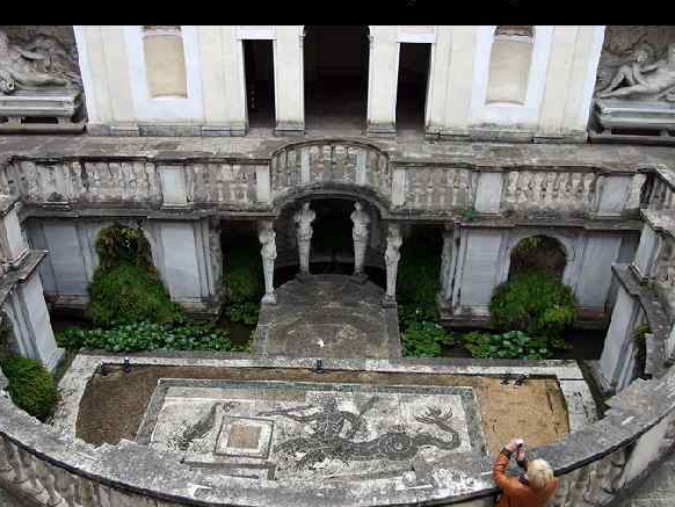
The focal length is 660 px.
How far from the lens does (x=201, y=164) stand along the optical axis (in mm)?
14416

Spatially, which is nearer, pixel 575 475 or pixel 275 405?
pixel 575 475

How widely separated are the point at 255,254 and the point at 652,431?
38.2 ft

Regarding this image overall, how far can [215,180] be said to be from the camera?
1463cm

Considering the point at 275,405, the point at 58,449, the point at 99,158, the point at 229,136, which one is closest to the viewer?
the point at 58,449

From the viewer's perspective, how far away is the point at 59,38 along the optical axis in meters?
18.5

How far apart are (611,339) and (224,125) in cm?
1090

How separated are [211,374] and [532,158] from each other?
9105 millimetres

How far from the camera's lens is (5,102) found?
1792 centimetres

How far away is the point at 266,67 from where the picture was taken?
22823 millimetres

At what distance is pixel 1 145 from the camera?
17.3 meters

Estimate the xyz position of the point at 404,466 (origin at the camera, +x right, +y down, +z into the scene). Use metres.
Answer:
(1.10, 3.53, 11.02)

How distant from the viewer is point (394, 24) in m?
16.6

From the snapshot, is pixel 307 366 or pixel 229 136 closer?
pixel 307 366

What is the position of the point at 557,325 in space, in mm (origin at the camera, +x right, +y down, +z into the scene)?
(4996, 1634, 15144)

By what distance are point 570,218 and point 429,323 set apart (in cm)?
402

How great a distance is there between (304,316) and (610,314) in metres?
7.25

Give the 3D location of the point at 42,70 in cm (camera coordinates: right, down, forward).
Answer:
(-822, -510, 1835)

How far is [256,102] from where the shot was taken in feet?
68.1

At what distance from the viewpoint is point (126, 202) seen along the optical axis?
587 inches

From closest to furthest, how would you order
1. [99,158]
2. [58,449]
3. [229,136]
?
[58,449] → [99,158] → [229,136]

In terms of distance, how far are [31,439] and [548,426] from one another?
9.00 metres
